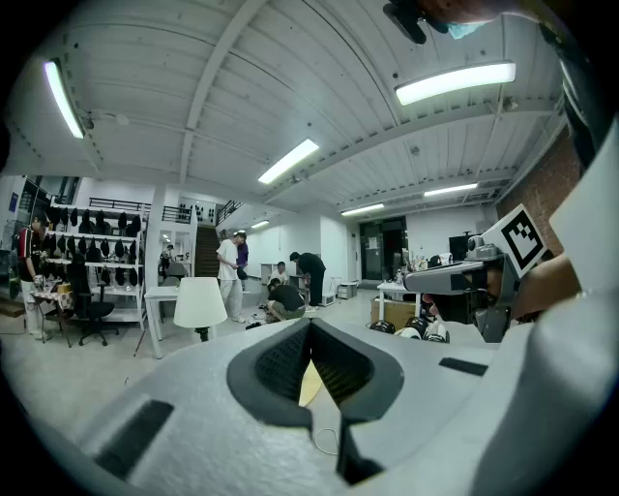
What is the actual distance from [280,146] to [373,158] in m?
1.64

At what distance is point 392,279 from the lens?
92.40 inches

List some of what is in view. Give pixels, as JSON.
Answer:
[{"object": "table", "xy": [310, 384]}]

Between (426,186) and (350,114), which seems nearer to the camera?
(350,114)

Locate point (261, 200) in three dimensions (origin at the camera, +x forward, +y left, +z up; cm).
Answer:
(377.1, 132.6, 129.4)

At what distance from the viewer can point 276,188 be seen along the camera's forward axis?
133.36 inches

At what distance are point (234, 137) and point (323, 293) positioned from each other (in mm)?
3913

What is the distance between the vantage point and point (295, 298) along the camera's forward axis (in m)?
2.36

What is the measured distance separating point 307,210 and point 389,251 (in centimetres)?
342.8

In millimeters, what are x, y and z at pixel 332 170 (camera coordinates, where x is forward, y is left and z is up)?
(2776, -452, 1569)

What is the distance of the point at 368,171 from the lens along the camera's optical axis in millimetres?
2740

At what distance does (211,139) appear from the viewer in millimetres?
1487

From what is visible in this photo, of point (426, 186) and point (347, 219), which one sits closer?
point (426, 186)

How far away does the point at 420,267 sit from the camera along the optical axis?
3.20m

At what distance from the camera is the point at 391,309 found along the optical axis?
187.4cm

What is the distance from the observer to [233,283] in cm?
247.2

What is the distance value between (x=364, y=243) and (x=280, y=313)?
4590 mm

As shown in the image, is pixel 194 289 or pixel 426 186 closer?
pixel 194 289
